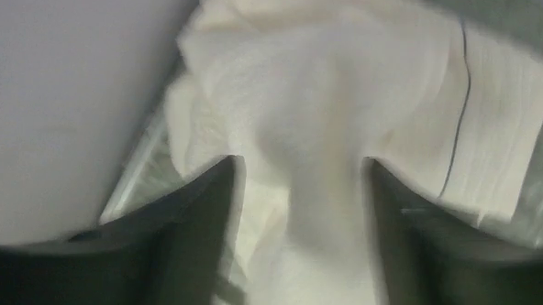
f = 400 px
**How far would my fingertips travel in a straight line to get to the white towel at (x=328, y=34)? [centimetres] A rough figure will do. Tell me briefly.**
approx 18 centimetres

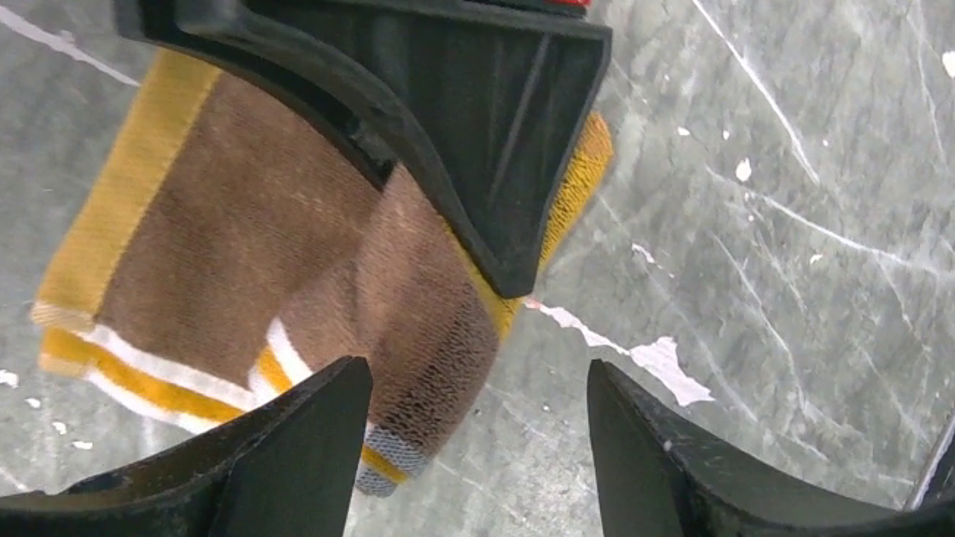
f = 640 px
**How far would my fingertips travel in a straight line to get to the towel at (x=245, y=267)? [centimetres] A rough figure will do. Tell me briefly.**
approx 9 centimetres

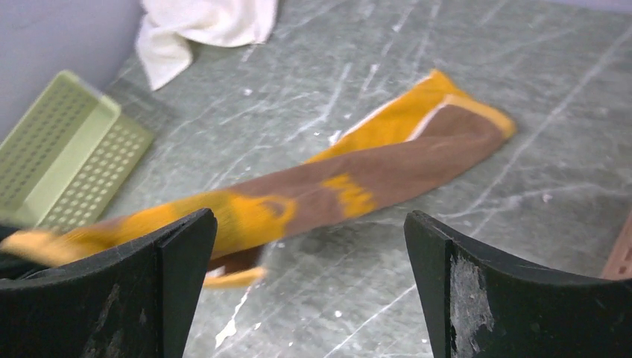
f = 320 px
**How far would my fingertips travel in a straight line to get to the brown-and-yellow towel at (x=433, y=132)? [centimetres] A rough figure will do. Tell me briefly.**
approx 30 centimetres

